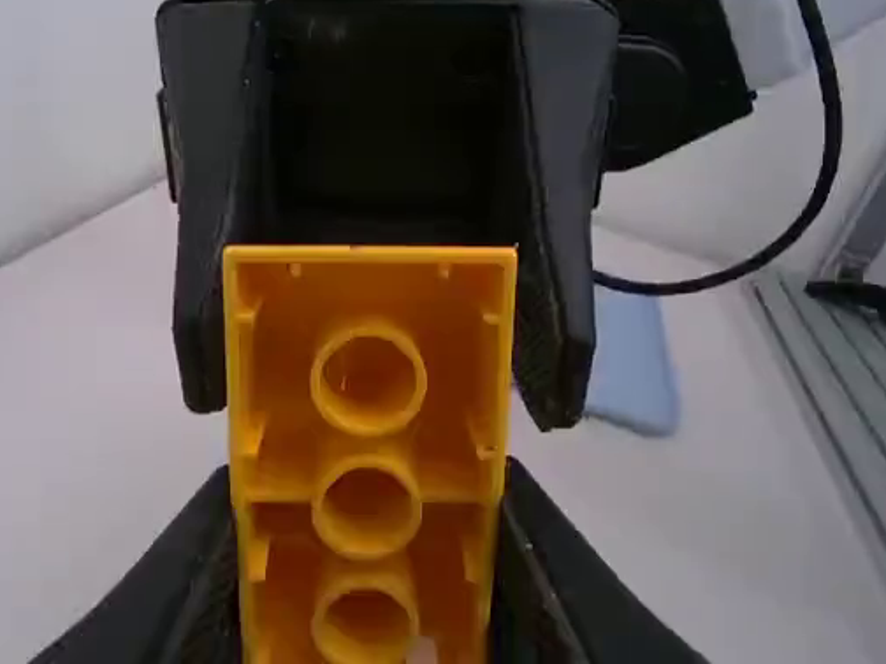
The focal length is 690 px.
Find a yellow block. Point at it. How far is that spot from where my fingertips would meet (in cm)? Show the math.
Where the fingertips would meet: at (368, 498), depth ≈ 9.5 cm
Yellow block: at (371, 352), depth ≈ 8.4 cm
Ahead = object depth - fingertip depth = 8.4 - 9.5 = -1.1 cm
Right of the fingertips ≈ 0.0 cm
Down from the fingertips ≈ -2.2 cm
Total distance = sqrt(ahead^2 + right^2 + down^2) = sqrt((-1.1)^2 + 0.0^2 + (-2.2)^2) = 2.5 cm
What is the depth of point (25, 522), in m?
0.349
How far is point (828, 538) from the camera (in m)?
0.479
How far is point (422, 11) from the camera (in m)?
0.138
